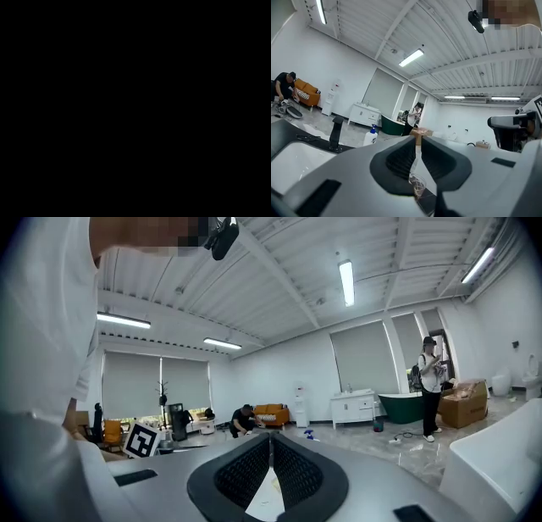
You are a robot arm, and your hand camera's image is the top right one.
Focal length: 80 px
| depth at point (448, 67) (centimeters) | 213.8 |
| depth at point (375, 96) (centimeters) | 358.9 |
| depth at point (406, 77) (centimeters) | 387.1 |
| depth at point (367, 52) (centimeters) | 277.3 |
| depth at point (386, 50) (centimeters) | 251.9 |
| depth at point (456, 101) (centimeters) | 446.8 |
